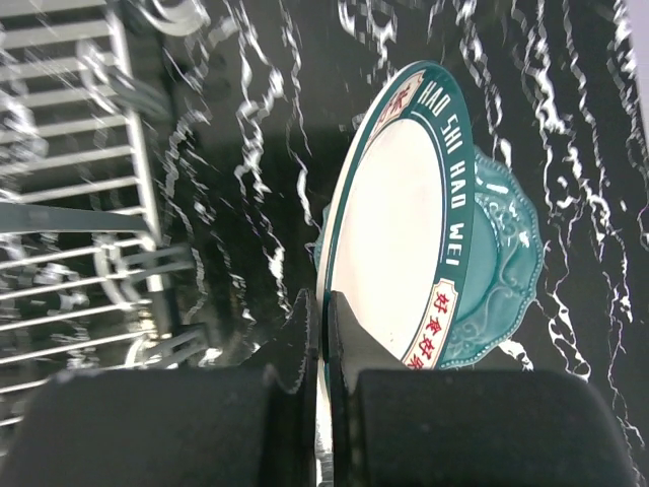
Q1. in the picture how much farther away point (185, 237) is than point (225, 431)
A. 46.3 centimeters
B. 32.1 centimeters
A1. B

Q2. Find the distance between point (502, 72) and the camera.
A. 69.0 centimeters
B. 125.9 centimeters
C. 37.8 centimeters
A2. C

Q3. what depth is point (628, 65) at
A. 4.0 centimeters
B. 8.6 centimeters
C. 18.3 centimeters
D. 39.1 centimeters
A3. D

Q4. how far between point (185, 237) and point (628, 65)
A. 122.1 centimeters
B. 75.0 centimeters
C. 46.1 centimeters
D. 198.7 centimeters
A4. C

